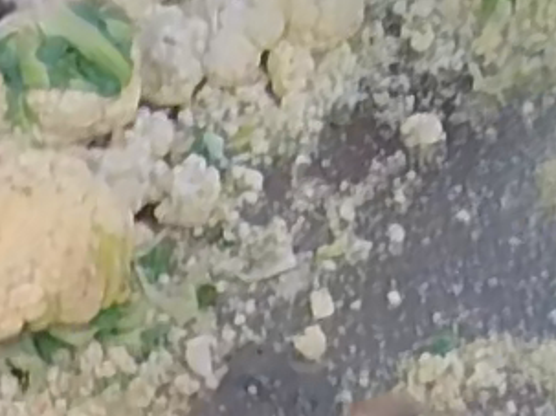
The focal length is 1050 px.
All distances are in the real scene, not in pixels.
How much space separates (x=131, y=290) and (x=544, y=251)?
360 mm

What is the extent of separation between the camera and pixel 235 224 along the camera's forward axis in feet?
3.049

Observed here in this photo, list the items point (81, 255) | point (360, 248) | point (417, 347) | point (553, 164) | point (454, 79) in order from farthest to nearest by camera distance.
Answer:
point (454, 79) > point (553, 164) > point (360, 248) > point (417, 347) > point (81, 255)

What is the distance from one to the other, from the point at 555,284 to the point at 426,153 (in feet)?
0.676

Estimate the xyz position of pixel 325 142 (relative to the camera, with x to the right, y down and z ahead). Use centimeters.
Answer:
(4.7, -6.6, 104.1)

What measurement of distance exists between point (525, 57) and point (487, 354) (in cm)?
45.4

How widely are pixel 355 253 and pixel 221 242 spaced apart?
0.382 feet

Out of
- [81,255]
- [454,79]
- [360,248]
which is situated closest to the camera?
[81,255]

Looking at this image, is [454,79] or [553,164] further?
[454,79]

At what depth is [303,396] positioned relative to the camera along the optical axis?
79.2 centimetres

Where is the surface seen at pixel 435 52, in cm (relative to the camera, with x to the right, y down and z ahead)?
(17.7, -17.5, 117.4)

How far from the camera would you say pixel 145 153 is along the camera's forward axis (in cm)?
94.6

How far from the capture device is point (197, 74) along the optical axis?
1.068 metres

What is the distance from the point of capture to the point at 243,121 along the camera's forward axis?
1051 millimetres

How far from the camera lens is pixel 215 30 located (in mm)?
1092

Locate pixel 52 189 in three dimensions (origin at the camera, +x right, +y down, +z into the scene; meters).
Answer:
(-0.164, -0.013, 0.757)

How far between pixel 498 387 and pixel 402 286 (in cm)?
12.2

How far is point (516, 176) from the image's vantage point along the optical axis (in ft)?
3.298

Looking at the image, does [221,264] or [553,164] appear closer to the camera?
[221,264]

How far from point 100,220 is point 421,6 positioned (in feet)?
1.971

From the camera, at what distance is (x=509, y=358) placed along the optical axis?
0.828 m

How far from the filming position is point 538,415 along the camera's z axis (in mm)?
790

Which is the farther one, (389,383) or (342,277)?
(342,277)
